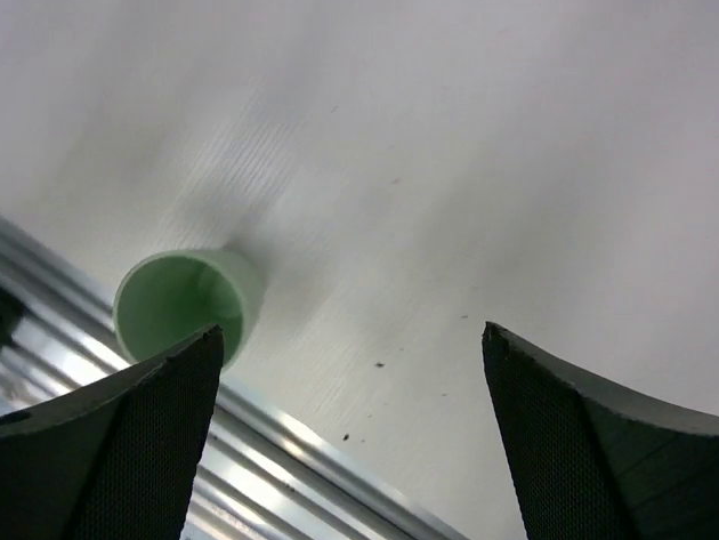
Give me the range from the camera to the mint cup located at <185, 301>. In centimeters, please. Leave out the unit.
32.0
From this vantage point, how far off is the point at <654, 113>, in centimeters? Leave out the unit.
33.9
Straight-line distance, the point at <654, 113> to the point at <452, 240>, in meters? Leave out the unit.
0.182
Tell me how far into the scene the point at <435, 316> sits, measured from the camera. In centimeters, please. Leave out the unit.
35.8
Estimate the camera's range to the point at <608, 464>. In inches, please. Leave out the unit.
2.9
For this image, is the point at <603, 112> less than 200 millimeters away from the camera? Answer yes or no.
no
